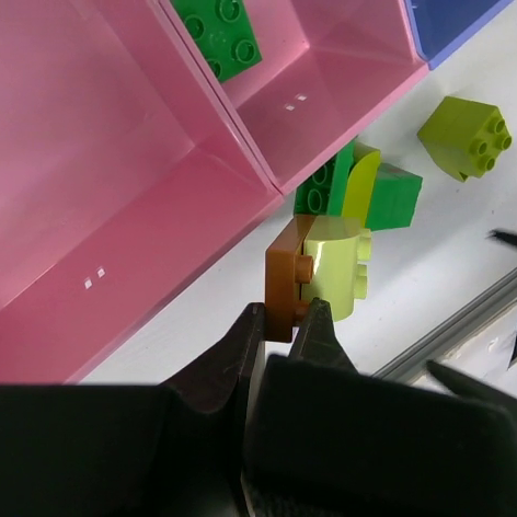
The pale yellow lego at pixel (339, 273): which way does the loose lime lego at pixel (467, 137) have to move to get there, right or left? Left
Is the loose lime lego at pixel (467, 137) too wide for gripper fingers that max out at 10 centimeters? Reply YES or NO. NO
What horizontal direction, left or right, takes the loose lime lego at pixel (467, 137) to the orange-brown lego at pixel (283, 290) in this picture? Left
On the screen, to get to the loose lime lego at pixel (467, 137), which vertical direction does the pale yellow lego at pixel (339, 273) need to take? Up
quick depth q: does the loose lime lego at pixel (467, 137) need to go farther from the cam or closer to the cam to get to the pale yellow lego at pixel (339, 273)? Closer
Measured from the camera, is the loose lime lego at pixel (467, 137) farther or closer than the orange-brown lego at pixel (283, 290)? Farther
